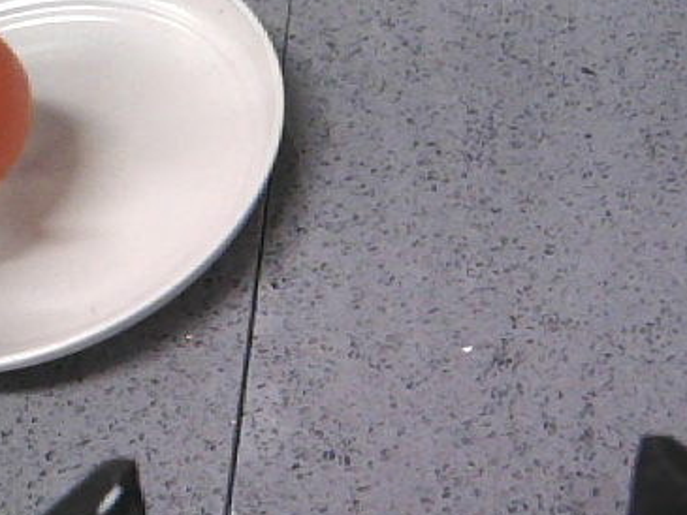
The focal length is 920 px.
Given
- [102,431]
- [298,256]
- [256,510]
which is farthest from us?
[298,256]

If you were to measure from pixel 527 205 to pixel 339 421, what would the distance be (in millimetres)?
104

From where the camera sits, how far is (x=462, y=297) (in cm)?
30.5

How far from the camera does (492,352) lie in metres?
0.29

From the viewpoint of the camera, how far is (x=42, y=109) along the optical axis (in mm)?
380

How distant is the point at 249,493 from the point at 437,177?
0.13 m

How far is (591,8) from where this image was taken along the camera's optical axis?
0.38 m

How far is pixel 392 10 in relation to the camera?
1.285 ft

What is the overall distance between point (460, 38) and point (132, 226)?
0.498 feet

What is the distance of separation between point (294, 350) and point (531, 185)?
0.10 metres

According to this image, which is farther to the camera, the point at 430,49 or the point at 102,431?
the point at 430,49

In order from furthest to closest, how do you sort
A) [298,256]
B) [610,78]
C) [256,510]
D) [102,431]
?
[610,78] > [298,256] > [102,431] > [256,510]

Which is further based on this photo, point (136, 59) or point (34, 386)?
point (136, 59)

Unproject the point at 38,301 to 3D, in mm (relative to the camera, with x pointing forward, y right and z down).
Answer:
(323, -104, 15)

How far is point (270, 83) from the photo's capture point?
341 millimetres

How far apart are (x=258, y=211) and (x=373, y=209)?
0.04 m

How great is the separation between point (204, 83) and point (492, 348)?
0.16 meters

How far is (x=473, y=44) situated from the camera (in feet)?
1.23

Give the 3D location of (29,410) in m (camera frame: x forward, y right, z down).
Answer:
(0.302, -0.100, 0.049)

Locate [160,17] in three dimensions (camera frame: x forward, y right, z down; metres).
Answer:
(0.393, -0.076, -0.100)

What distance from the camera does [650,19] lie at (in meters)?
0.37

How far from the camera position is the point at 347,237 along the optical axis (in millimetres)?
326

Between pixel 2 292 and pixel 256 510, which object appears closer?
pixel 256 510
